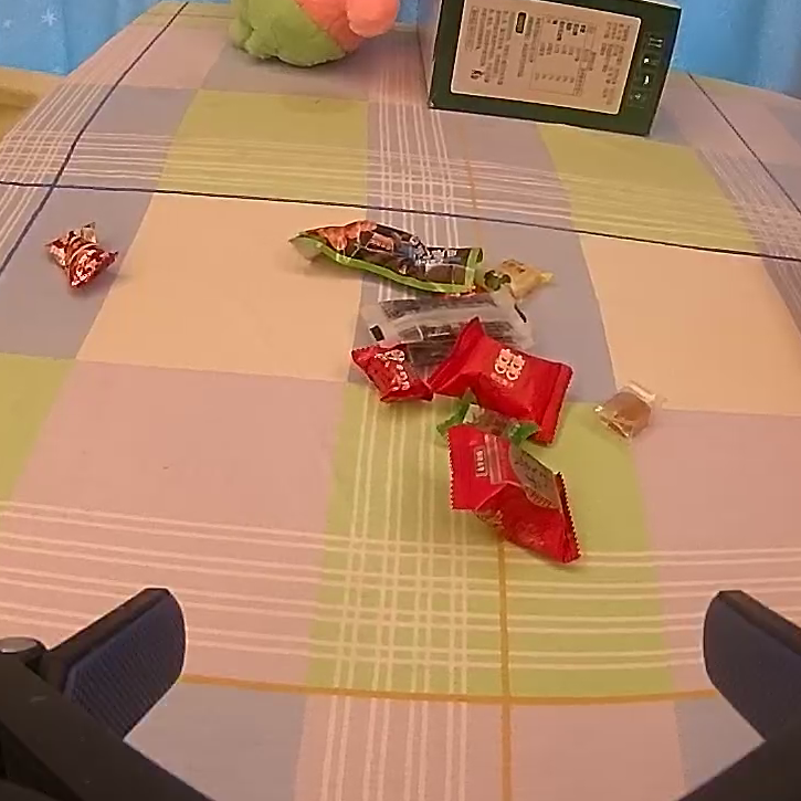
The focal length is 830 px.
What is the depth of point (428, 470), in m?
0.385
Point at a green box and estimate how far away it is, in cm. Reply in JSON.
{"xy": [575, 40], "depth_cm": 63.8}
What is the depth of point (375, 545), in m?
0.350
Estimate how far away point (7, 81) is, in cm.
102.4
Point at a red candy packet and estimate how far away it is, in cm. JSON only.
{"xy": [513, 383], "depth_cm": 40.5}
